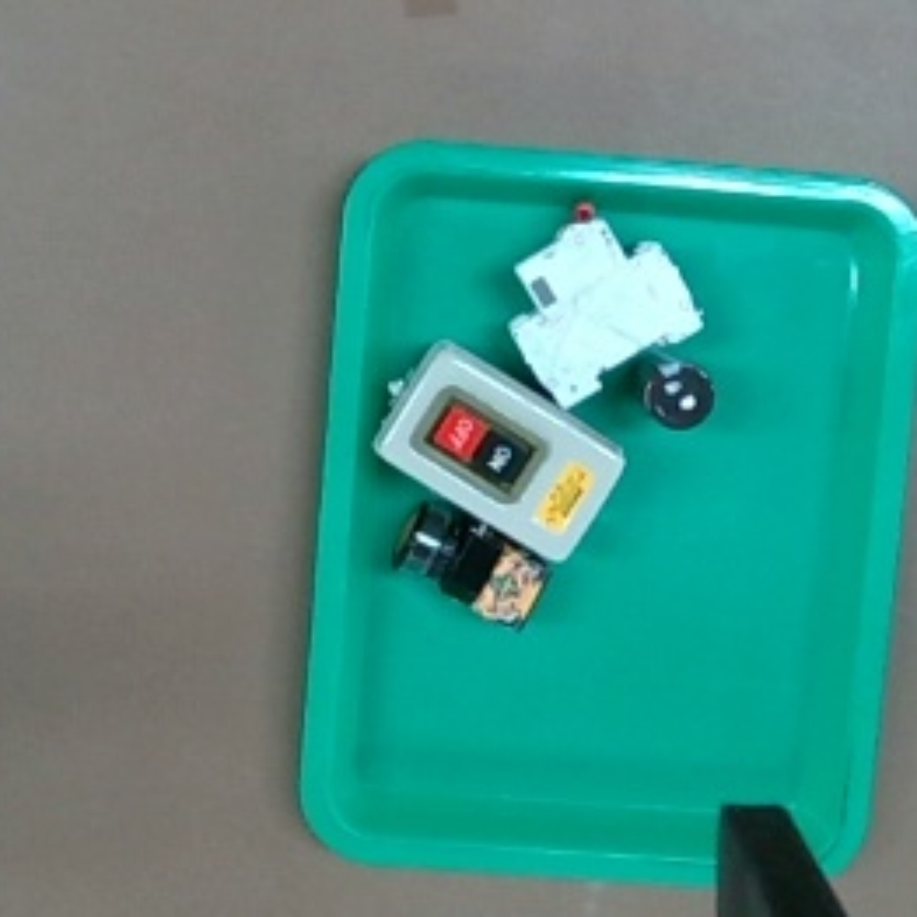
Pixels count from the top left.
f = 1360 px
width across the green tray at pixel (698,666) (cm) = 26.2
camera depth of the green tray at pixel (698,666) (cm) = 64.2
